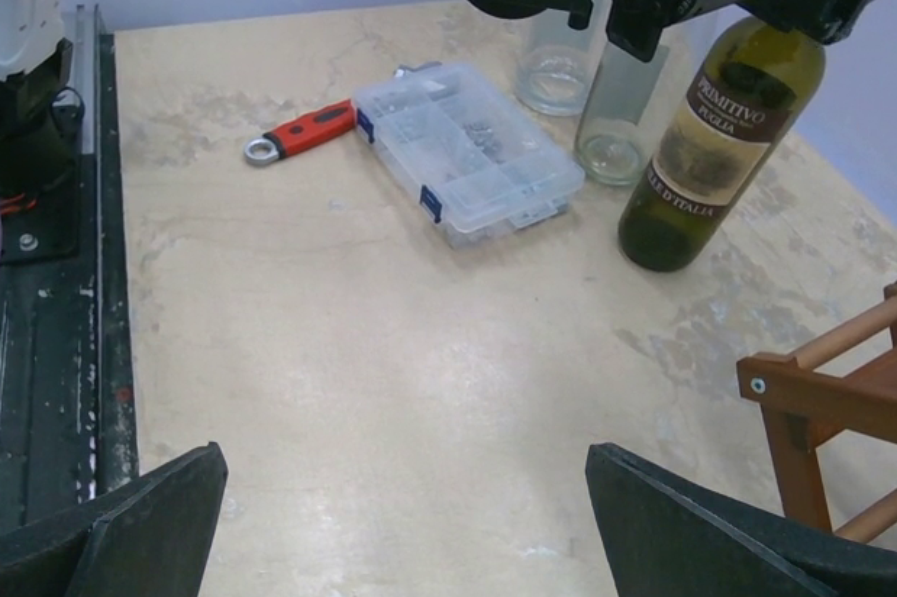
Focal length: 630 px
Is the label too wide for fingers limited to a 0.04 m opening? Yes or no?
Yes.
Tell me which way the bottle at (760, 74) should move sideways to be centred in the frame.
Left.
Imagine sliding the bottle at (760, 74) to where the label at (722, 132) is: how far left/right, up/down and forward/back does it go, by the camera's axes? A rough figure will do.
Left: 0.01 m, then down: 0.03 m, then forward: 0.03 m.
